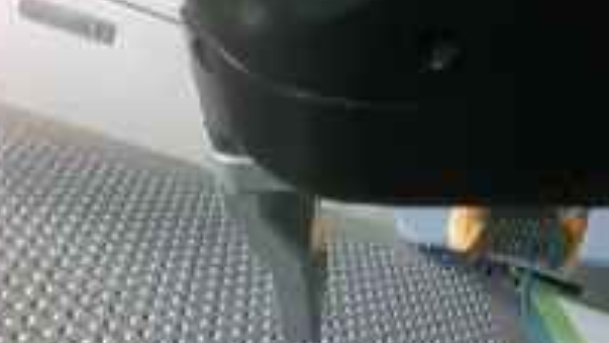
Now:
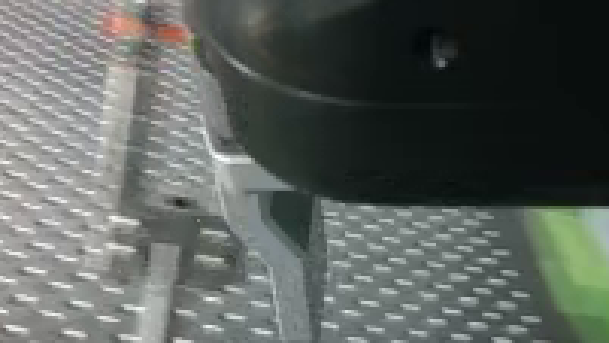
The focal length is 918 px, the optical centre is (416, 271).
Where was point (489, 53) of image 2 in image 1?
on the gripper
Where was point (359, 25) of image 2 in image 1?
on the gripper
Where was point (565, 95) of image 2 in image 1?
on the gripper
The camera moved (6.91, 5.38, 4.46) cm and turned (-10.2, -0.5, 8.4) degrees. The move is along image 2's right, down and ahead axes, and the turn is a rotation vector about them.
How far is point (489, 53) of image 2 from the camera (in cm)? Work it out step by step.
Same point in image 1: it moves with the camera, so can't triangulate
Depth by eye: about 7.9 cm
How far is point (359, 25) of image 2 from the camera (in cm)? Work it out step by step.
Same point in image 1: it moves with the camera, so can't triangulate
Depth by eye: about 7.7 cm
